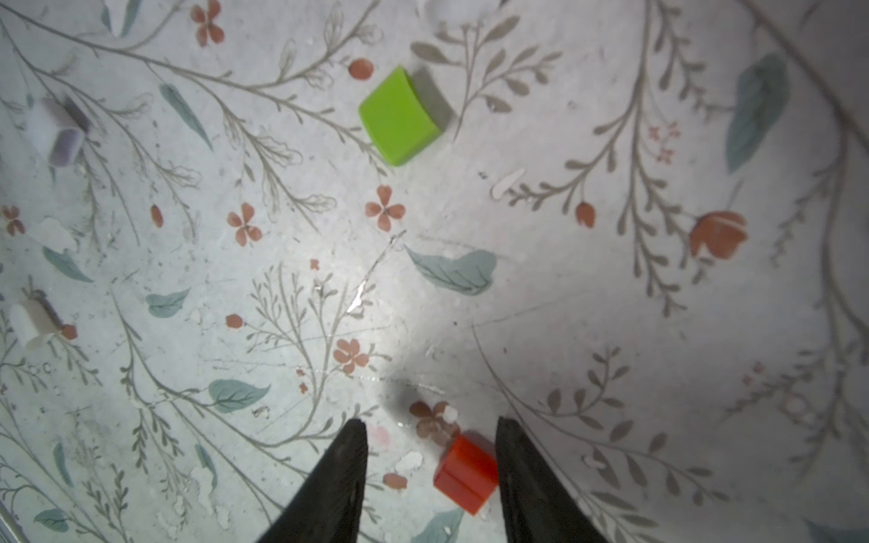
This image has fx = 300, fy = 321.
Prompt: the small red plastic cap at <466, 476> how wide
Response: It measures about 0.018 meters.

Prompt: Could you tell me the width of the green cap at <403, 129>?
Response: The green cap at <403, 129>: about 0.016 meters.

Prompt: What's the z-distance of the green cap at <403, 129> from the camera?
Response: That's 0.083 meters.

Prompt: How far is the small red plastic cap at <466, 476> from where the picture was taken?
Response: About 0.098 meters.

